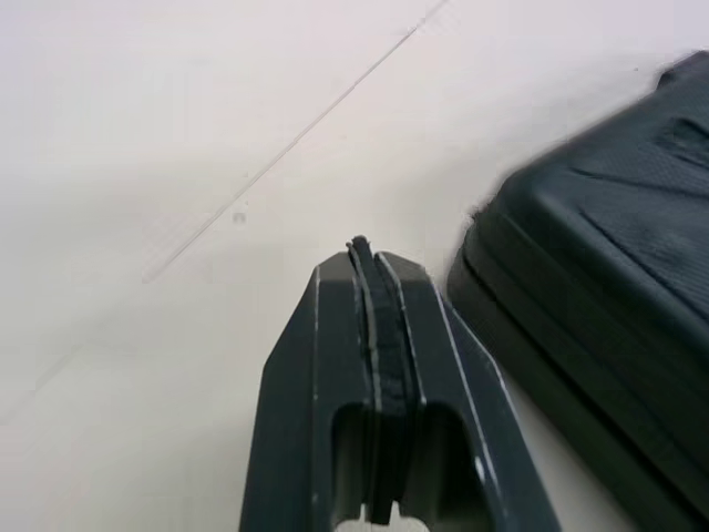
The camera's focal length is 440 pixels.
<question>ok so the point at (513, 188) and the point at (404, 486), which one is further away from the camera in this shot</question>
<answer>the point at (513, 188)</answer>
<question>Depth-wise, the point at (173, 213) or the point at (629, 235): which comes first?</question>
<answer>the point at (629, 235)</answer>
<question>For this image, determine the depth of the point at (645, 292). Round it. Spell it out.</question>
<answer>nine centimetres</answer>
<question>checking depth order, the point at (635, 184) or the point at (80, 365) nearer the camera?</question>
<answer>the point at (635, 184)</answer>
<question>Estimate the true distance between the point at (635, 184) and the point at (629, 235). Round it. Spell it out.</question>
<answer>two centimetres</answer>
